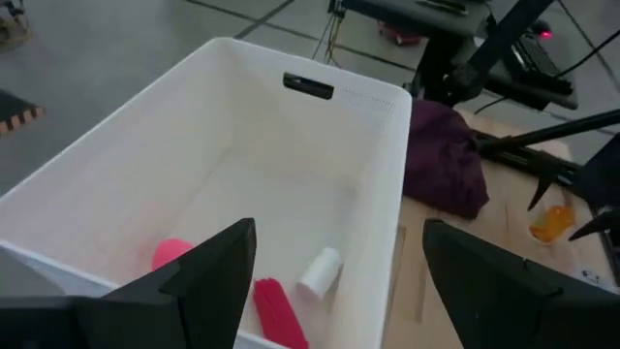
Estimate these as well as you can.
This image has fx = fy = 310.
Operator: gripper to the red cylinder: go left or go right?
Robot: left
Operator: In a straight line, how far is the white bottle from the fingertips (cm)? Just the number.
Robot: 36.4
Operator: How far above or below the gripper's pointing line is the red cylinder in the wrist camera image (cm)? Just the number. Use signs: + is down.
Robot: 23.9
